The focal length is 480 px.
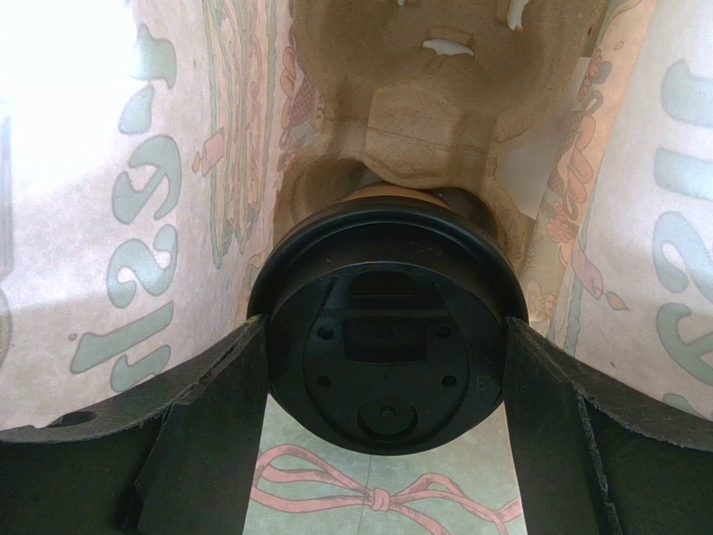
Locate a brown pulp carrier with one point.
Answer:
(424, 111)

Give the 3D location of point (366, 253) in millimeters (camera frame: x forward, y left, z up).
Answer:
(129, -3, 4)

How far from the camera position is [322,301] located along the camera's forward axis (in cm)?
13.3

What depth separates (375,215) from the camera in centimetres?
13.8

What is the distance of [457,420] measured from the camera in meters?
0.145

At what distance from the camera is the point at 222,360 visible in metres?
0.108

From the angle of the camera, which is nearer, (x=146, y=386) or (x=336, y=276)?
(x=146, y=386)

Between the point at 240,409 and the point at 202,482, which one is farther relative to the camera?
the point at 240,409

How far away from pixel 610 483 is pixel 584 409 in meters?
0.014

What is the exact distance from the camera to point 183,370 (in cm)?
10.3

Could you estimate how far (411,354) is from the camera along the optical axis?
138 mm

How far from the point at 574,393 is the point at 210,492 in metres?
0.074

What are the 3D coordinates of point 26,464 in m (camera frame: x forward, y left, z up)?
(0.050, 0.033, -0.020)

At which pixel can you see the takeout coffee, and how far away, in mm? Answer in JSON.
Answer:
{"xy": [388, 322], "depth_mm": 135}

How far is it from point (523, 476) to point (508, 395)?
0.077 ft

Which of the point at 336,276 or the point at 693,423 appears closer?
the point at 693,423

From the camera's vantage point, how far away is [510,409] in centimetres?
13.5

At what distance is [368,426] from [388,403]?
0.033 feet

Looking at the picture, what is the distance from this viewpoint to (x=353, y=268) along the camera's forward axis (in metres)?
0.127
